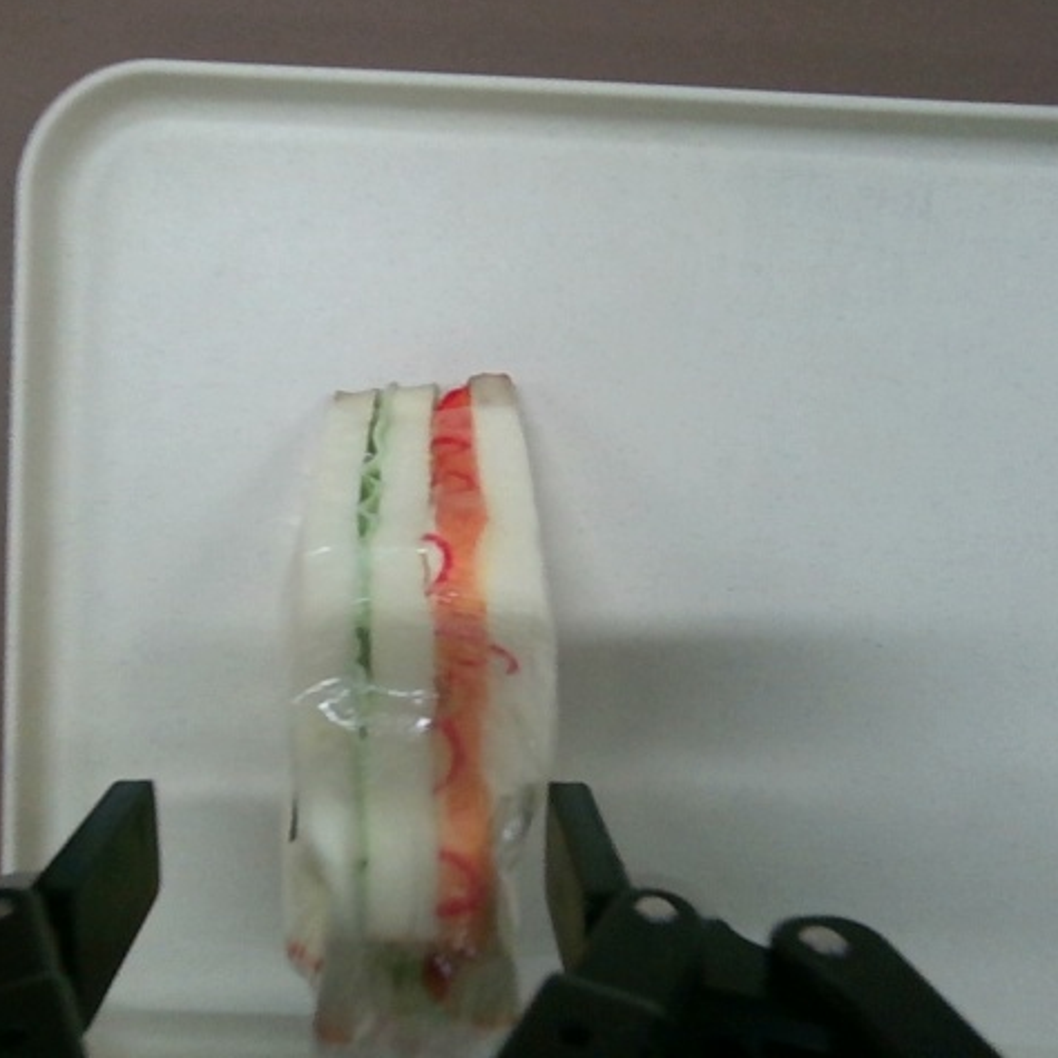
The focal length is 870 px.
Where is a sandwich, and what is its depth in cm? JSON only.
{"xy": [409, 659], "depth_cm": 16.2}
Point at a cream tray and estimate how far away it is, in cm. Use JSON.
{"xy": [818, 391], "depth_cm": 22.8}
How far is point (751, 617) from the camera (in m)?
0.230
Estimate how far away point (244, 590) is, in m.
0.229
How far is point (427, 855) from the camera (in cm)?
13.6
